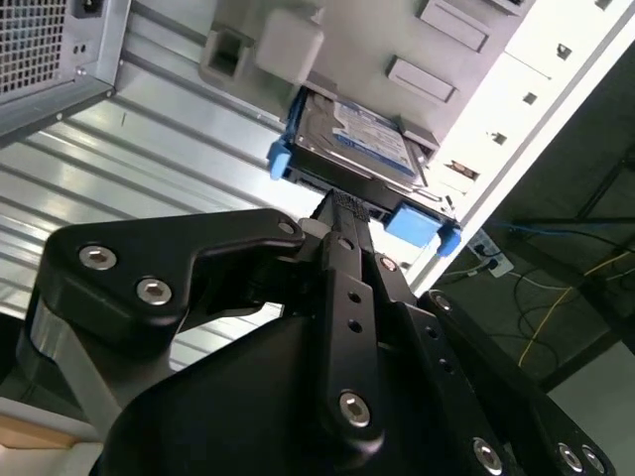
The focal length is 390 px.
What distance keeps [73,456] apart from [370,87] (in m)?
0.963

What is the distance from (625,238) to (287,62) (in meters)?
1.523

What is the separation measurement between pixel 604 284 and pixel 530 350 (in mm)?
403

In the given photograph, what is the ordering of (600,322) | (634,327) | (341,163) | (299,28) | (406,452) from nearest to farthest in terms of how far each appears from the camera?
(406,452)
(299,28)
(341,163)
(634,327)
(600,322)

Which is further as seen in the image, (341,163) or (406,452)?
(341,163)

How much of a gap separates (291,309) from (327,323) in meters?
0.034

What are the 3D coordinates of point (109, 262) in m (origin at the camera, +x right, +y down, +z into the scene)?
(-0.039, 0.005, 0.074)

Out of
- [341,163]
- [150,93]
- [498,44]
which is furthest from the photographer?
[150,93]

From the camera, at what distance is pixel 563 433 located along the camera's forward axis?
0.088 meters

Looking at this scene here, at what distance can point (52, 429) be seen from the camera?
864 mm

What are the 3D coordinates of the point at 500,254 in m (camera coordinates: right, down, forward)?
(0.639, 0.067, 1.356)

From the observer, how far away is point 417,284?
0.445m

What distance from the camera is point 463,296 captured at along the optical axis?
4.879 feet

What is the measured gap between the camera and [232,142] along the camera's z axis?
1.197 ft

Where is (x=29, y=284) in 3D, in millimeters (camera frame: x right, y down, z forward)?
(-343, 59, 464)

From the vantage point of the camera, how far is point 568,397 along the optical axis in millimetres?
1627

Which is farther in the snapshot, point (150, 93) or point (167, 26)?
point (150, 93)

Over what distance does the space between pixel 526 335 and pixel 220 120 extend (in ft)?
5.308

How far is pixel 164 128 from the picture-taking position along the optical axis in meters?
0.360

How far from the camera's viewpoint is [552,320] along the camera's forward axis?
1519 millimetres

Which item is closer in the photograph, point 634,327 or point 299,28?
point 299,28

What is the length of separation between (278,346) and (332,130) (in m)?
0.184

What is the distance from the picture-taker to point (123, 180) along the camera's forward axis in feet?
1.279
